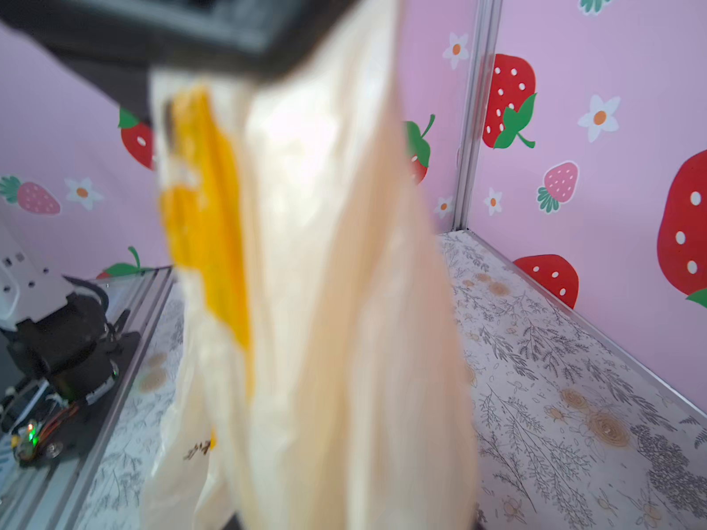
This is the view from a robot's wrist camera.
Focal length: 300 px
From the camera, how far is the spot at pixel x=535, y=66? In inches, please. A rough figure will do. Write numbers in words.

twenty-one inches

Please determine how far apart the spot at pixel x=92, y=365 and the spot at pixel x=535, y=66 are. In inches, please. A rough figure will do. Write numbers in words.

thirty-three inches

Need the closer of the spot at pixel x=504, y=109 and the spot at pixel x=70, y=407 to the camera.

the spot at pixel x=70, y=407

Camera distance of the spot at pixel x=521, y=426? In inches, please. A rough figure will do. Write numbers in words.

fourteen inches

